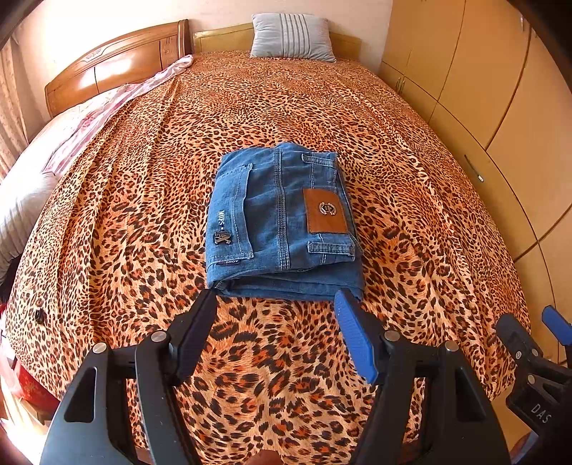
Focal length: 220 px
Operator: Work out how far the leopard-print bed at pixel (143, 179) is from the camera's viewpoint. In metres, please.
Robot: around 0.359 m
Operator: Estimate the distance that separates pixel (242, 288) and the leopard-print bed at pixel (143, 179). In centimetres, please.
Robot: around 29.8 cm
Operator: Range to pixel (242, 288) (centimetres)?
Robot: around 24.4 cm
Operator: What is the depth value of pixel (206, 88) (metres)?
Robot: around 0.617 m
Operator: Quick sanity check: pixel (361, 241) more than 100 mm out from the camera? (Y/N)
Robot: Y
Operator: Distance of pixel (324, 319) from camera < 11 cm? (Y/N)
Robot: N
